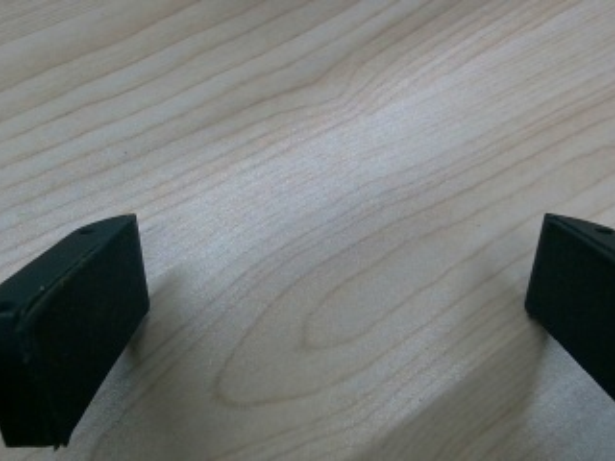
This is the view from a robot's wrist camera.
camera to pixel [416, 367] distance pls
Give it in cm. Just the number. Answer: 8.4
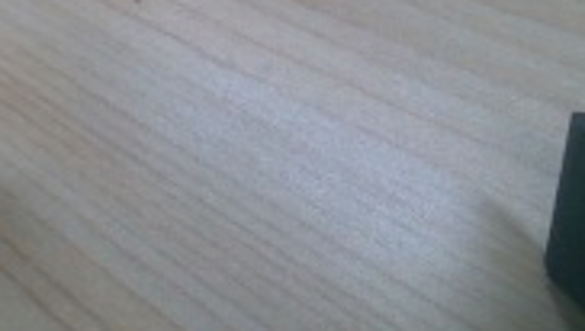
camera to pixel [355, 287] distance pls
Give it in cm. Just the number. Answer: 12.6
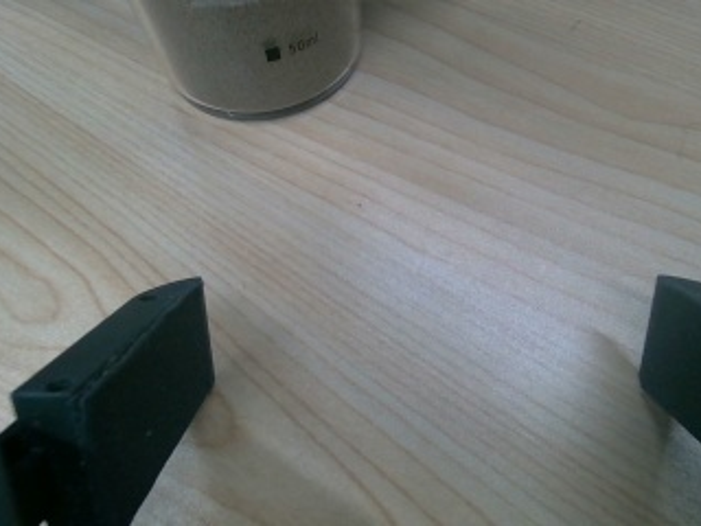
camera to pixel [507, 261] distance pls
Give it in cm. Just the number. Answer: 13.5
